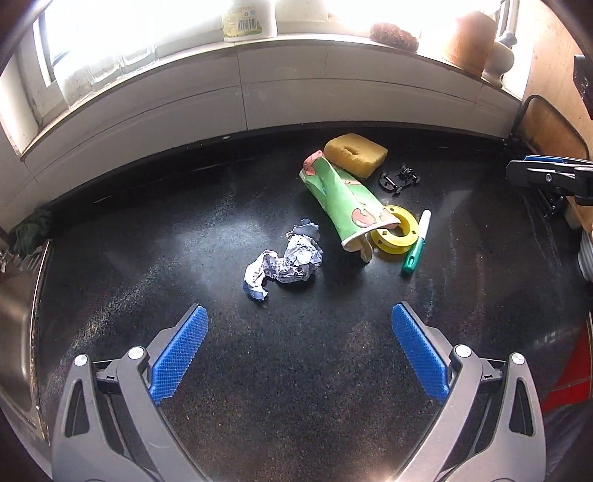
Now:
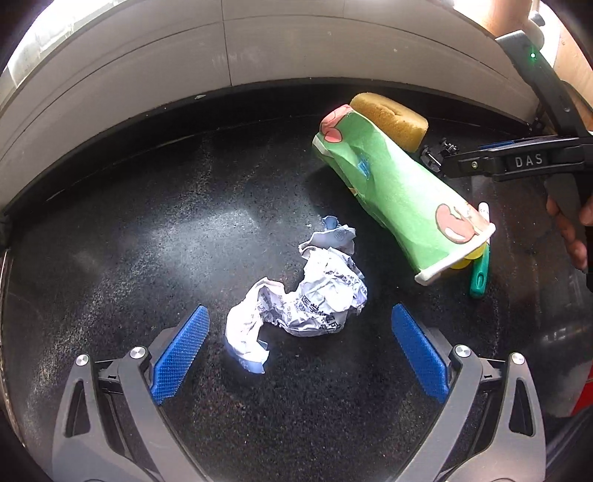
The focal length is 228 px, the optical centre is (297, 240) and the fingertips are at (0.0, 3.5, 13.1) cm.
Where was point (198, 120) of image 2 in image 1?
[224, 153]
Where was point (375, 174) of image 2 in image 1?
[327, 194]
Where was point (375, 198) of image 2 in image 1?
[327, 207]
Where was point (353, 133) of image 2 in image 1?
[320, 170]
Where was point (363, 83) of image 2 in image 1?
[341, 125]
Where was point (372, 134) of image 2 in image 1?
[328, 170]
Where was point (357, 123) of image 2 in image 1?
[322, 164]
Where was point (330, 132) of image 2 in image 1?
[308, 168]
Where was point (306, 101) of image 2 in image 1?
[300, 141]
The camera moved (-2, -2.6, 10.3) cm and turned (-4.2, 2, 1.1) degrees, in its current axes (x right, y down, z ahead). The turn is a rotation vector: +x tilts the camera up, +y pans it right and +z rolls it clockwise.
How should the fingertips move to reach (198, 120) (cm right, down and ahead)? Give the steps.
Same point in image 1: (224, 153)
Lens distortion: too large to triangulate
Depth ≈ 19.6 cm
Right of the camera ≈ -10.3 cm
Down from the camera ≈ -12.4 cm
From the fingertips = (right, down, depth) - fingertips = (-10.3, -12.4, 19.6) - (0.0, 3.5, 13.1) = (-10.3, -15.9, 6.5) cm
If I closed now, would that point be between the fingertips? no
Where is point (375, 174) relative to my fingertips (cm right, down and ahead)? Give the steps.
Same point in image 1: (327, 194)
Lens distortion: small
Corrected for the turn = (327, 194) rotated by (4.2, -2, -1.1) degrees = (318, 176)
Disparity in x = 318 - 375 = -57 px
Pixels from centre = 318 - 297 = 21 px
Depth = (focal length × move right - pixels from centre × move ahead) / disparity = (228 × (-2) - 21 × 10.3) / (-57) = (-456 - 216.3) / (-57) = -672.3 / (-57) = 11.8 cm
Right of the camera ≈ 4.4 cm
Down from the camera ≈ -3.7 cm
From the fingertips = (right, down, depth) - fingertips = (4.4, -3.7, 11.8) - (0.0, 3.5, 13.1) = (4.4, -7.2, -1.3) cm
If I closed now, would that point be between the fingertips? no
